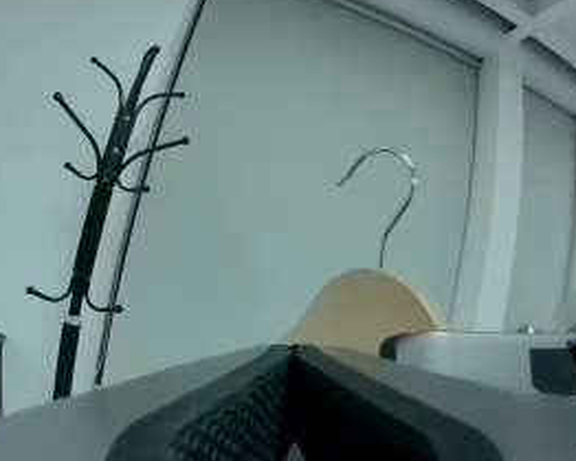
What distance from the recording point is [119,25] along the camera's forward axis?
1038mm

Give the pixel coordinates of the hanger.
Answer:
(361, 306)

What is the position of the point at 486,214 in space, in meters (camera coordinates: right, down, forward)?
(0.988, -0.066, 1.505)

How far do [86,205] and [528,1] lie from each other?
7.801ft

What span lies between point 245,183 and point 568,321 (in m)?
2.253

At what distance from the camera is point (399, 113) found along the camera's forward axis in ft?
4.991

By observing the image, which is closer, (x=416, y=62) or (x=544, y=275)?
(x=416, y=62)

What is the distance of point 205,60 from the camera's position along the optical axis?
1289 millimetres

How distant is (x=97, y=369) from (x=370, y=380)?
4.663ft

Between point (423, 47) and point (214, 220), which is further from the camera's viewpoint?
point (423, 47)

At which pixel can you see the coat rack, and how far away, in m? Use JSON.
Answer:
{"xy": [93, 231], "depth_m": 0.780}

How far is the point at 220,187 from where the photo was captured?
130.5 centimetres

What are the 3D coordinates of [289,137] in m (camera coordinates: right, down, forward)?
(0.005, -0.400, 1.377)

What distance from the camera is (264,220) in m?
1.347

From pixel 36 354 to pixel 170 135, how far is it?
0.966 metres

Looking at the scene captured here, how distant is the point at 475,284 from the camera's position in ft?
4.882

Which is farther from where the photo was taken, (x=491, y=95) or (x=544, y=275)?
(x=544, y=275)

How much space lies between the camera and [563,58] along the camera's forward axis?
1521 millimetres

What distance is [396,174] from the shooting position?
59.48 inches
